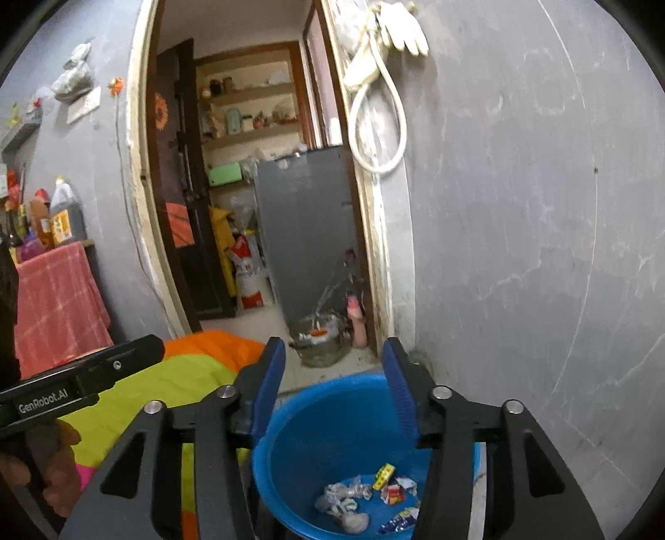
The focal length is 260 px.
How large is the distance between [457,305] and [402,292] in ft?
0.841

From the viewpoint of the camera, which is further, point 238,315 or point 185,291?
point 238,315

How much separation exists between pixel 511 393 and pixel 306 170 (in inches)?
42.94

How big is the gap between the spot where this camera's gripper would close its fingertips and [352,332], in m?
0.996

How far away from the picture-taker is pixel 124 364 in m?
0.101

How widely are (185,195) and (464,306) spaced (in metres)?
1.532

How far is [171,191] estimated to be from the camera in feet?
4.180

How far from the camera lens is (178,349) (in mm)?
328

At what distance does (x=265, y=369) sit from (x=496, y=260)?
1.764ft

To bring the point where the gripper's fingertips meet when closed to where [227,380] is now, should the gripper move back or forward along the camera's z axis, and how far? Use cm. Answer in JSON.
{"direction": "forward", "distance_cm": 15.3}

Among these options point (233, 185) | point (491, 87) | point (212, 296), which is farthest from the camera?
point (233, 185)

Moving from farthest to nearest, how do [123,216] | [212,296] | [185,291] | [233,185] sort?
1. [233,185]
2. [212,296]
3. [185,291]
4. [123,216]

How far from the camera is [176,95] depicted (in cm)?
112.2

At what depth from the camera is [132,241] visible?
62.0 cm

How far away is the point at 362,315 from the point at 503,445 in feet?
3.357

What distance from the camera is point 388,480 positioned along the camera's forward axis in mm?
368

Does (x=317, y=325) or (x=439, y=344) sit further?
(x=317, y=325)

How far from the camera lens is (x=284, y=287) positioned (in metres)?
1.161

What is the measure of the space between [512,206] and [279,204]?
2.934 feet

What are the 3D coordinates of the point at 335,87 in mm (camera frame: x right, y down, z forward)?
(19, -670, 719)

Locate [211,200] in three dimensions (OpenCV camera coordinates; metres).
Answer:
(-0.866, -0.565, 1.676)

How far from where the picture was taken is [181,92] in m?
1.117

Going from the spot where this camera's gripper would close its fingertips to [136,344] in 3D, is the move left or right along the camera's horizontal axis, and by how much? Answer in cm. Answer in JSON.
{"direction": "left", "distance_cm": 11.5}

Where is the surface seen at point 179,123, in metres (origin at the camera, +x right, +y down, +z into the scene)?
(-0.954, -0.973, 1.195)

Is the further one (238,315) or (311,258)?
(238,315)

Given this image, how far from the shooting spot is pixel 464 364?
63.8 cm

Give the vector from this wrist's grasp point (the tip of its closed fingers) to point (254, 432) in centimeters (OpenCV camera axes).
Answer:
(-2.3, 1.0, -6.6)
